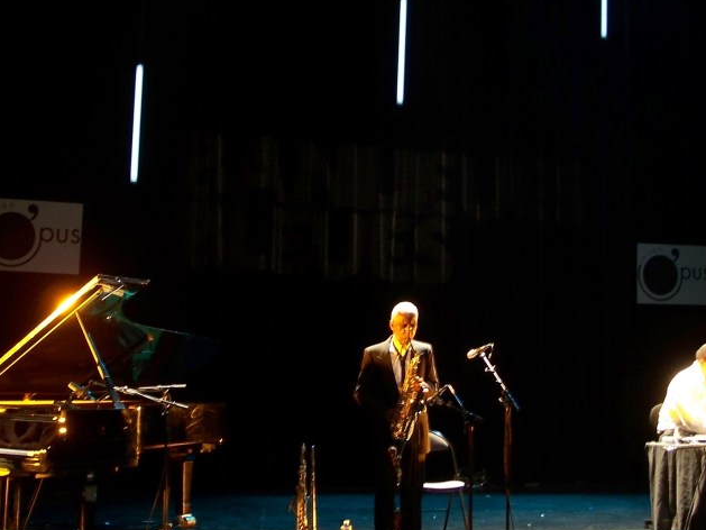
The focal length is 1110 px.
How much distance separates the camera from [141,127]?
34.5 feet

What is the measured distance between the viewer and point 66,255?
10222mm

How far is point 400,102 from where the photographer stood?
1131cm

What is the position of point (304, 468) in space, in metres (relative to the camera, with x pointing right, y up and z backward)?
(-0.33, -1.40, -7.68)

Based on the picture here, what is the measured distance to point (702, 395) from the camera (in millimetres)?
7605

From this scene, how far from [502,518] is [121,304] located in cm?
363

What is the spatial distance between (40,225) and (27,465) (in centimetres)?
386

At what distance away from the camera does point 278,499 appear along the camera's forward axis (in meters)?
10.2

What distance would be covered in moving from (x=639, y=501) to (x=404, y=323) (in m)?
5.05

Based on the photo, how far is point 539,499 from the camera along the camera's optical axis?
10624mm

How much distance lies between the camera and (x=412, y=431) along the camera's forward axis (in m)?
6.48

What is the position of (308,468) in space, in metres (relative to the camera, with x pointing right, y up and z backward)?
(-0.36, -1.62, -8.92)

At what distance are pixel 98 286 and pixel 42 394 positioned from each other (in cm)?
152

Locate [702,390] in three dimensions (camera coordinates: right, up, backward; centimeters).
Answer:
(237, -85, -761)

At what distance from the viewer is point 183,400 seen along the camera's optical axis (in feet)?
34.1

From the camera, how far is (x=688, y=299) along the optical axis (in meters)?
12.5
